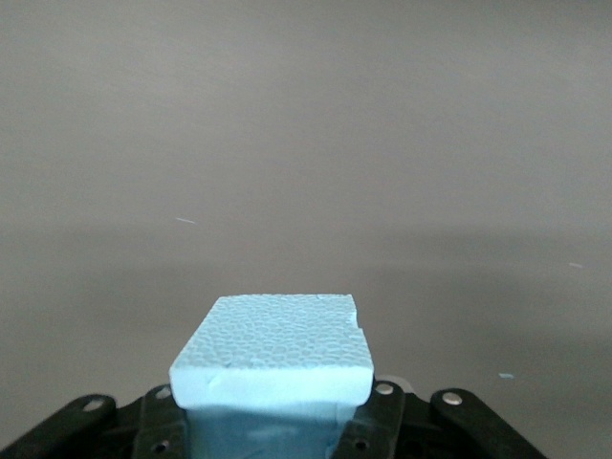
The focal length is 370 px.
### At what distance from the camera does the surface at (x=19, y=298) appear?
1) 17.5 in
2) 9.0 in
1

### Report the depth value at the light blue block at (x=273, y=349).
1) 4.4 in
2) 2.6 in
1

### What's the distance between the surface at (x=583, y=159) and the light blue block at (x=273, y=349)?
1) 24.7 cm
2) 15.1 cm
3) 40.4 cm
3

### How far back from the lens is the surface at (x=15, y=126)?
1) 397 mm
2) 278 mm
1

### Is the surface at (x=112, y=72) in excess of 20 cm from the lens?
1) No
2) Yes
2

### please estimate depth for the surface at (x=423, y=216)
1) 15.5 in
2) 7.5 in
1

